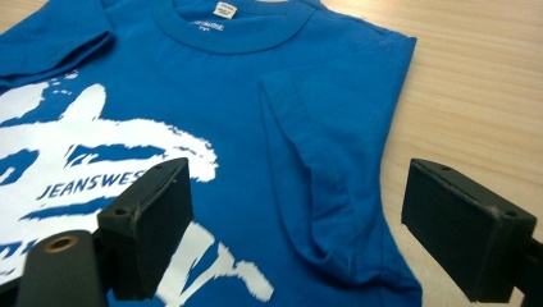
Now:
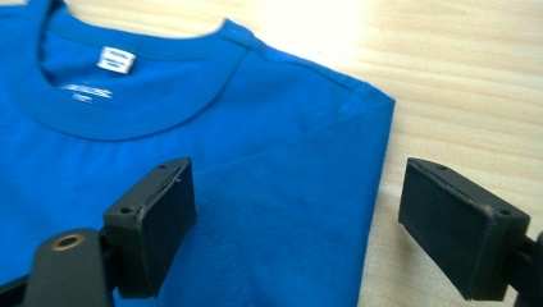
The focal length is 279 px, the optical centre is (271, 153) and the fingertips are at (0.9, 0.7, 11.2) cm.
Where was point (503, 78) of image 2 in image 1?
[494, 40]
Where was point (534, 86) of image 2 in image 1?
[517, 46]
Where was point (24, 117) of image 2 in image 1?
[166, 36]
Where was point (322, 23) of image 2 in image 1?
[366, 1]
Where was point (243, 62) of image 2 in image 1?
[314, 15]
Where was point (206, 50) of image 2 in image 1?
[288, 7]
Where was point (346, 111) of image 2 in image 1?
[382, 44]
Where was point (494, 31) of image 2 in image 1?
[492, 13]
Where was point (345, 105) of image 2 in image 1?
[381, 42]
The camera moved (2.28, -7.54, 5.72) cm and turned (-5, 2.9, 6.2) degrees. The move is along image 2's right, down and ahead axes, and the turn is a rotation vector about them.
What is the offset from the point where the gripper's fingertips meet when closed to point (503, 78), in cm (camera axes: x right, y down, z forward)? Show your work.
In image 1: (494, 40)
Lens distortion: small
Without the rotation = (494, 40) rotated by (5, -2.9, -6.2) degrees = (466, -8)
Disparity in y = -8 − 78 = -86 px
Pixels from centre = -8 − 153 = -161 px
Depth = (focal length × move down − pixels from centre × move ahead) / disparity = (279 × (-7.54) − (-161) × 5.72) / (-86) = (-2103.66 − (-920.92)) / (-86) = -1182.74 / (-86) = 13.8 cm
Right of the camera ≈ 11.7 cm
Down from the camera ≈ -3.7 cm
From the fingertips = (right, down, depth) − fingertips = (11.7, -3.7, 13.8) − (0.9, 0.7, 11.2) = (10.8, -4.4, 2.6) cm
If I closed now, would that point be between the fingertips? no
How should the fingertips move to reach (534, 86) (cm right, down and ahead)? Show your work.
In image 1: (517, 46)
Lens distortion: small
Without the rotation = (517, 46) rotated by (5, -2.9, -6.2) degrees = (488, -3)
Disparity in y = -3 − 86 = -89 px
Pixels from centre = -3 − 153 = -156 px
Depth = (focal length × move down − pixels from centre × move ahead) / disparity = (279 × (-7.54) − (-156) × 5.72) / (-89) = (-2103.66 − (-892.32)) / (-89) = -1211.34 / (-89) = 13.6 cm
Right of the camera = (x − centre x) × depth / focal length = (534 − 271) × 13.6 / 279 = 12.8 cm
Down from the camera = (y − centre y) × depth / focal length = (86 − 153) × 13.6 / 279 = -3.3 cm
From the fingertips = (right, down, depth) − fingertips = (12.8, -3.3, 13.6) − (0.9, 0.7, 11.2) = (11.9, -4.0, 2.4) cm
If I closed now, would that point be between the fingertips? no
